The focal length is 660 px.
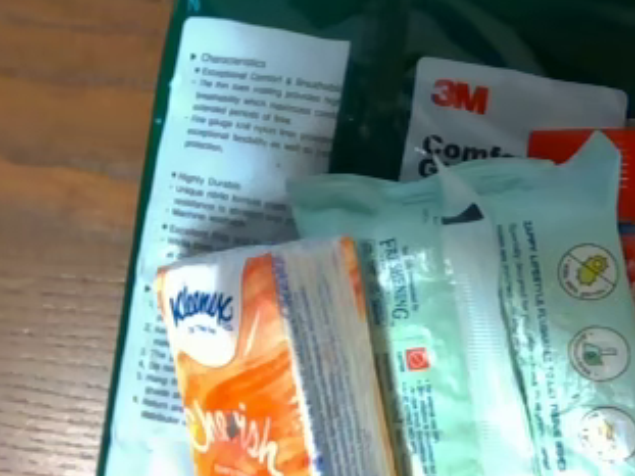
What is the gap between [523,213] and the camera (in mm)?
156

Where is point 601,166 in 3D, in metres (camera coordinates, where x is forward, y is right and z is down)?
(0.159, 0.067, -0.017)

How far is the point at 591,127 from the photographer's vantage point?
7.24 inches

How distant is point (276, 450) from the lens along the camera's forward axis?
14.4 centimetres

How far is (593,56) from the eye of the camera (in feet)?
0.612

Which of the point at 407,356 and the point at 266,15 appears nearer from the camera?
the point at 407,356

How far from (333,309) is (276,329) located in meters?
0.015

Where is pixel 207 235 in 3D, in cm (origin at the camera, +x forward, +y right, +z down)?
(18.6, -3.1, -0.1)

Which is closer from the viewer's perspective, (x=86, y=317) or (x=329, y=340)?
(x=329, y=340)

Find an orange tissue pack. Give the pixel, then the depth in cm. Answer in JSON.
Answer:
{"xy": [266, 403], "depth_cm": 14.5}

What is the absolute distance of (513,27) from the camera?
0.186 metres

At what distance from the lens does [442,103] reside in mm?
183

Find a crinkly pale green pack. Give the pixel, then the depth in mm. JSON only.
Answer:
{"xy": [529, 360], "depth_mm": 157}

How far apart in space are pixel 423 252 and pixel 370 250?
0.013 metres

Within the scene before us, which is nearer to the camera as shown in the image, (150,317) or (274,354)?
(274,354)

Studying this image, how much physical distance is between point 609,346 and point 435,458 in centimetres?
4.8

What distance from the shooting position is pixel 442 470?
0.163 metres

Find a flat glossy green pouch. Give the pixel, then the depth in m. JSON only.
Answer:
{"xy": [266, 13], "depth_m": 0.189}

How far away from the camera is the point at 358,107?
183 millimetres

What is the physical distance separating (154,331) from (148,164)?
0.050 m
